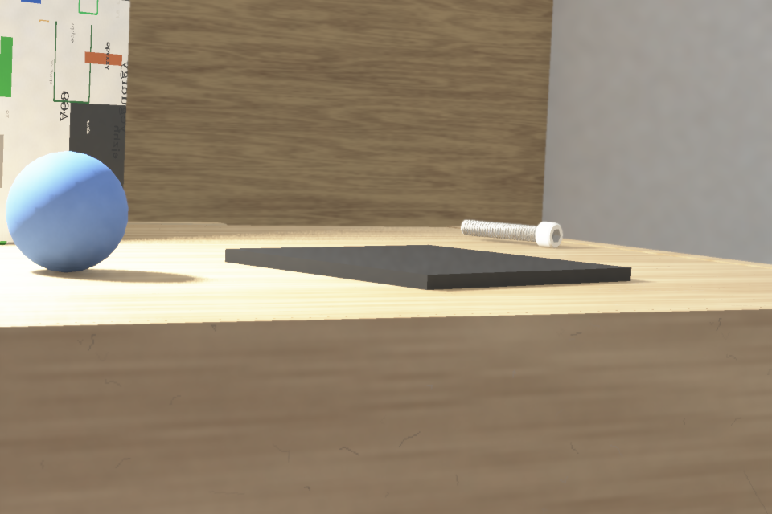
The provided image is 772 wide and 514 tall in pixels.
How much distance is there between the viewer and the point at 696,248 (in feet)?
13.781

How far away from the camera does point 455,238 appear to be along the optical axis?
686 mm

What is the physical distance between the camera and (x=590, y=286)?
1.642 ft

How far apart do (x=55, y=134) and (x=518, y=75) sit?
4.037 meters

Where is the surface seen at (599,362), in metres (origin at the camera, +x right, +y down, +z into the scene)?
(0.051, 0.025, 0.428)

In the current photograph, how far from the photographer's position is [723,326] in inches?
17.65

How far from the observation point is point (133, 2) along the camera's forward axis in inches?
154.11

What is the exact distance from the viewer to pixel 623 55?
4.395m

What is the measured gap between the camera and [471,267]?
1.635 ft

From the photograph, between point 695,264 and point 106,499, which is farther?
point 695,264

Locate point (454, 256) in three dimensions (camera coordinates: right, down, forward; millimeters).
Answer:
(20, 0, 536)

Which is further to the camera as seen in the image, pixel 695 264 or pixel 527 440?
pixel 695 264

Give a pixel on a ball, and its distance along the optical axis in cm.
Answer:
[67, 211], 45.4 cm

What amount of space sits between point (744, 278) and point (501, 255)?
0.076 m

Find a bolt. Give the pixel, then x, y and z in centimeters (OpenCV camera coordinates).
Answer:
(514, 232), at (4.7, -0.9, 66.3)

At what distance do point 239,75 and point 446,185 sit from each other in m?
0.654

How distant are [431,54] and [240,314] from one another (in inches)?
159.07

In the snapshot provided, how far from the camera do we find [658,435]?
1.443 feet

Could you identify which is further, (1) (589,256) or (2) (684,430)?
(1) (589,256)
